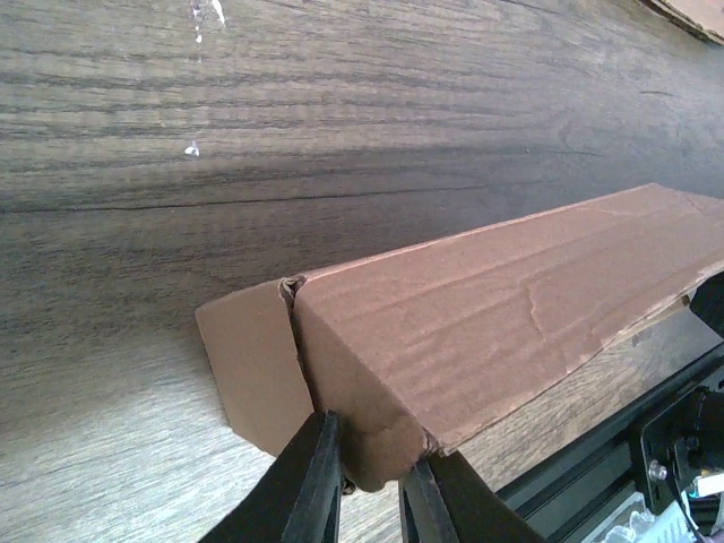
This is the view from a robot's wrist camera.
Question: How much do I need to move up or down, in my own frame, to center the gripper on the box seen at [425, 339] (mm)? Number only. Positive means up.
Answer: 19

Question: Side offset from my fingertips to the box seen at [425, 339] (mm)? Number only. Use signs: + is left.
Answer: -12

Question: What advance is still needed to bring the fingertips level with the box seen at [425, 339] (mm)? Number only.
Answer: 8

